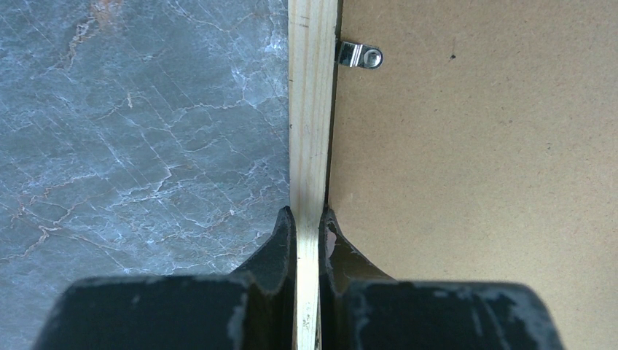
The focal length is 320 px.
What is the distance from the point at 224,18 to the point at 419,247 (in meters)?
0.145

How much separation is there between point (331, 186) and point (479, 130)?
2.74 inches

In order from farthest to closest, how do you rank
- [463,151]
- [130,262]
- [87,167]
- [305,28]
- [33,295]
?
[33,295], [130,262], [87,167], [463,151], [305,28]

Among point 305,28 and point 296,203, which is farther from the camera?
point 296,203

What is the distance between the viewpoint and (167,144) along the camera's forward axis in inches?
5.85

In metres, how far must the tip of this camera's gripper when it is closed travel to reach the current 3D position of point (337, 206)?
0.019

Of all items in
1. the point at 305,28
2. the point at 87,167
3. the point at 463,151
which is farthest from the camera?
the point at 87,167

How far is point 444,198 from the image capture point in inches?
6.02

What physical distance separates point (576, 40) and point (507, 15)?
2.7 centimetres

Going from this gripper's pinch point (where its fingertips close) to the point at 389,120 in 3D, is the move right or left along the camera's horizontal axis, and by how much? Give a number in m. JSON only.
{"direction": "right", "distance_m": 0.034}

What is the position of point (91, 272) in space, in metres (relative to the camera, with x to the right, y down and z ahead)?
(-0.152, 0.066, 0.213)

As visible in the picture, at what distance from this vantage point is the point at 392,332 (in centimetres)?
3.1

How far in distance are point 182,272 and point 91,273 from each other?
68 millimetres

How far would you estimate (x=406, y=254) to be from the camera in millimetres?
177

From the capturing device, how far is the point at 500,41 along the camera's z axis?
112 millimetres

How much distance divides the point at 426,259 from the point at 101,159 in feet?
0.592

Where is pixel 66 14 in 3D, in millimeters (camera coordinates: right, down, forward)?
(-94, -61, 118)

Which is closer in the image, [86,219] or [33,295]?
[86,219]

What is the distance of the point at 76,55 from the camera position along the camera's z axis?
0.417 ft

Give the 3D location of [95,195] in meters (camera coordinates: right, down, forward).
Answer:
(-0.120, 0.011, 0.172)

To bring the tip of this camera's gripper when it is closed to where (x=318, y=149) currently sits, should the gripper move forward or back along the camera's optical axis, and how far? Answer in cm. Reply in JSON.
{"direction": "back", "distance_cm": 2.0}

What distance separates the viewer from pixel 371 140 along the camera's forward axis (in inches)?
5.46

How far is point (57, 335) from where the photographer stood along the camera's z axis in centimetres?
3.1

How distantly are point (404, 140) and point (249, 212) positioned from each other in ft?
0.288

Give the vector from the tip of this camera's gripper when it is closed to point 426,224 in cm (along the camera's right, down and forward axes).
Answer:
(6.0, 0.7, 1.4)

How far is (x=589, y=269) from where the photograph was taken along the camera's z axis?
16.8 centimetres

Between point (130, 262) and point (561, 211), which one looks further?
point (130, 262)
